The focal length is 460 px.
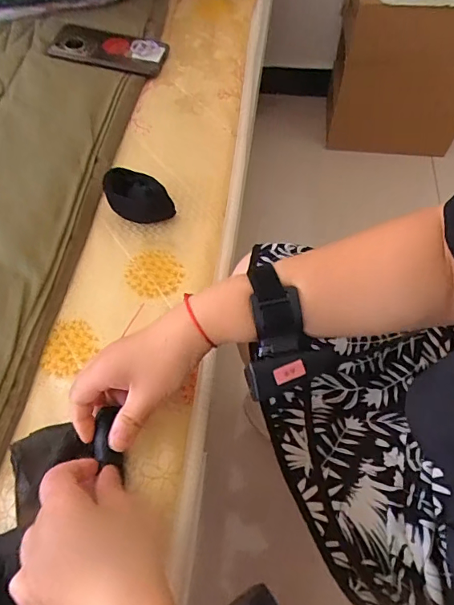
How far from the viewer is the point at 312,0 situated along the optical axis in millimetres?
1120

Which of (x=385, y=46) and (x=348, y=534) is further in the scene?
(x=385, y=46)

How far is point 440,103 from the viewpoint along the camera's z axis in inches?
44.09

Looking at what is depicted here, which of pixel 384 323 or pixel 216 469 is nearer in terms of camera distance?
pixel 384 323

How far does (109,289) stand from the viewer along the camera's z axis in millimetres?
478

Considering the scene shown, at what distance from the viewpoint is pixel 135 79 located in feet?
2.090

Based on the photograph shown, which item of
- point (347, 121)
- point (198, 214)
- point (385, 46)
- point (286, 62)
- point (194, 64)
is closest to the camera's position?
point (198, 214)

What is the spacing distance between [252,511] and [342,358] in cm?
108.1

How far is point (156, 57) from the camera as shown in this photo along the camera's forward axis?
2.129ft

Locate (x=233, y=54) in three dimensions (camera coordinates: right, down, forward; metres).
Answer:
(0.009, -0.356, 0.658)

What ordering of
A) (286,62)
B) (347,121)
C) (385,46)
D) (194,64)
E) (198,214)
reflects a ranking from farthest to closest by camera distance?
1. (286,62)
2. (347,121)
3. (385,46)
4. (194,64)
5. (198,214)

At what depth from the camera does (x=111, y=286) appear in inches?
18.87

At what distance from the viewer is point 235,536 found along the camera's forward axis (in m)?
1.274

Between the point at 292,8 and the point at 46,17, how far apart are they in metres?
0.719

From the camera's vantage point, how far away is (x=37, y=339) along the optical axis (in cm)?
44.2

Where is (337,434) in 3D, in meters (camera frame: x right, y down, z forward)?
(0.112, 0.134, 0.464)

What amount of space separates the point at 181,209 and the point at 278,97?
0.844m

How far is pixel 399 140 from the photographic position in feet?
4.102

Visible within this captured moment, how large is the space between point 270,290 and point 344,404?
18.7 centimetres

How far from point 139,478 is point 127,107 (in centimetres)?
47.3

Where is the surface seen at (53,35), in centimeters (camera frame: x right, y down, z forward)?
(-25.3, -38.8, 66.5)

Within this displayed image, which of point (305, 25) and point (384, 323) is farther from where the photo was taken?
point (305, 25)

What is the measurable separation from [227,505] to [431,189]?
1.027m
